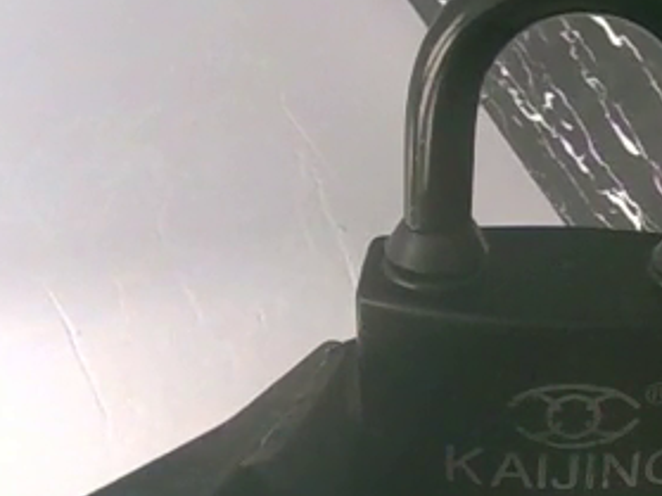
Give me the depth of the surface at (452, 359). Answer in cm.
Somewhere near 12.7 cm.

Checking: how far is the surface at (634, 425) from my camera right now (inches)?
I'd estimate 4.9 in.

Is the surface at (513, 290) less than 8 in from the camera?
Yes.

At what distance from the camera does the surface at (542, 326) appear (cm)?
Around 12.2 cm.

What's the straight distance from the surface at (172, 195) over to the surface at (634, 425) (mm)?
Best guess: 681 mm.

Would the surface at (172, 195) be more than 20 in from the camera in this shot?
Yes.

